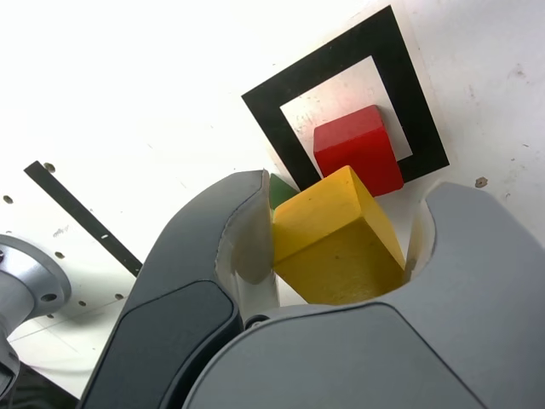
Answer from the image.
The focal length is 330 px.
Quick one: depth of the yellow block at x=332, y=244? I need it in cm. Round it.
Approx. 11 centimeters.

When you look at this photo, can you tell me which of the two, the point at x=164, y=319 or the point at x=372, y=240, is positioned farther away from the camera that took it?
The point at x=372, y=240.

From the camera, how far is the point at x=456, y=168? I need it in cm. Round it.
Approx. 22 centimeters.

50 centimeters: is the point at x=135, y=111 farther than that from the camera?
No.

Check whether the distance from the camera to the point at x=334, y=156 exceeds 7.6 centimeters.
Yes.

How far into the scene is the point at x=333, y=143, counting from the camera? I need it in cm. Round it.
Approx. 18 centimeters.

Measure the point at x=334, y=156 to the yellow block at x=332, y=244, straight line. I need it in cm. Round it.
Approx. 8 centimeters.

